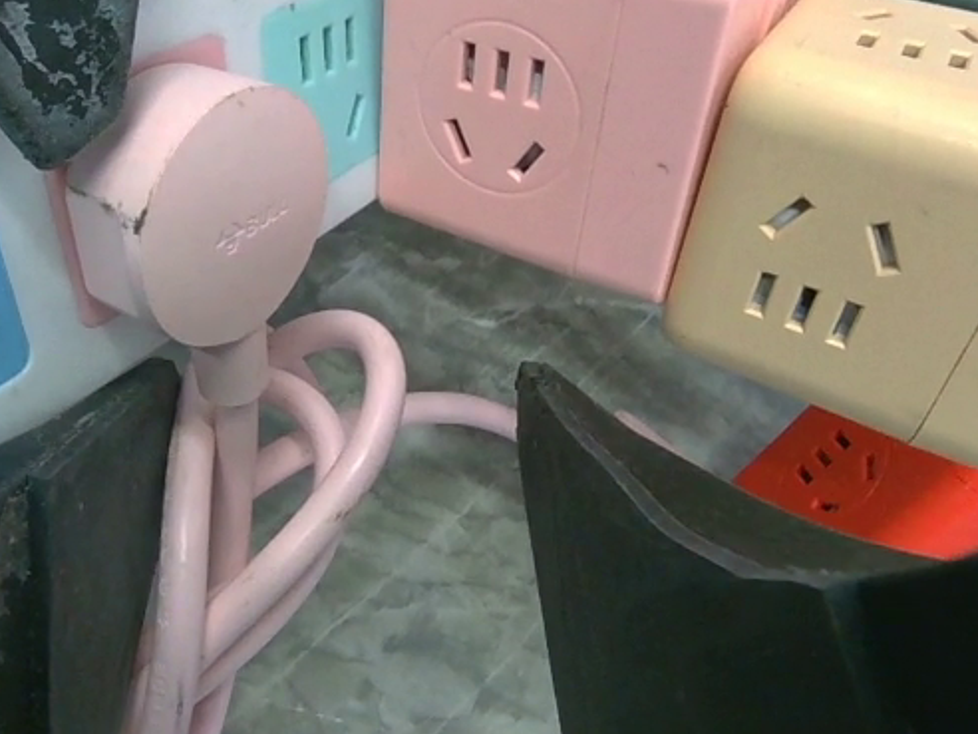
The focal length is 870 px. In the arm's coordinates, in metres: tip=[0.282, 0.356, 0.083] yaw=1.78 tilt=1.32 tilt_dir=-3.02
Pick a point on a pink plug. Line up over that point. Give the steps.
Pink plug: pixel (197, 225)
Going straight down, the gripper lands at: (318, 404)
Error right in the picture ~ -0.033 m
Error up in the picture ~ 0.003 m
Picture right, in the arm's axes = (cos(yaw), sin(yaw)) = (cos(1.78), sin(1.78)) = (-0.208, 0.978)
Picture up, in the arm's axes = (-sin(yaw), cos(yaw)) = (-0.978, -0.208)
Move = error right * picture right + error up * picture up = -0.033 * (-0.208, 0.978) + 0.003 * (-0.978, -0.208) = (0.004, -0.033) m
Goal = tip + move = (0.282, 0.356) + (0.004, -0.033) = (0.286, 0.323) m
Distance to move = sqrt(0.004**2 + (-0.033)**2) = 0.033 m
Lined up before the move (within 0.02 m)? 0.033 >= 0.02, so no
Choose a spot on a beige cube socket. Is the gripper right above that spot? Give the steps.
Beige cube socket: pixel (913, 235)
Going straight down, the gripper lands at: (318, 404)
Error right in the picture ~ 0.063 m
Error up in the picture ~ 0.009 m
Picture right, in the arm's axes = (cos(yaw), sin(yaw)) = (cos(1.78), sin(1.78)) = (-0.208, 0.978)
Picture up, in the arm's axes = (-sin(yaw), cos(yaw)) = (-0.978, -0.208)
Move = error right * picture right + error up * picture up = 0.063 * (-0.208, 0.978) + 0.009 * (-0.978, -0.208) = (-0.022, 0.060) m
Goal = tip + move = (0.282, 0.356) + (-0.022, 0.060) = (0.260, 0.416) m
Distance to move = sqrt((-0.022)**2 + 0.060**2) = 0.064 m
Lined up (within 0.02 m)? 0.064 >= 0.02, so no
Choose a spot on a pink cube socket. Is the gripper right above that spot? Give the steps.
Pink cube socket: pixel (575, 96)
Going straight down, the gripper lands at: (318, 404)
Error right in the picture ~ 0.024 m
Error up in the picture ~ 0.038 m
Picture right, in the arm's axes = (cos(yaw), sin(yaw)) = (cos(1.78), sin(1.78)) = (-0.208, 0.978)
Picture up, in the arm's axes = (-sin(yaw), cos(yaw)) = (-0.978, -0.208)
Move = error right * picture right + error up * picture up = 0.024 * (-0.208, 0.978) + 0.038 * (-0.978, -0.208) = (-0.042, 0.016) m
Goal = tip + move = (0.282, 0.356) + (-0.042, 0.016) = (0.240, 0.372) m
Distance to move = sqrt((-0.042)**2 + 0.016**2) = 0.045 m
Lined up (within 0.02 m)? 0.045 >= 0.02, so no
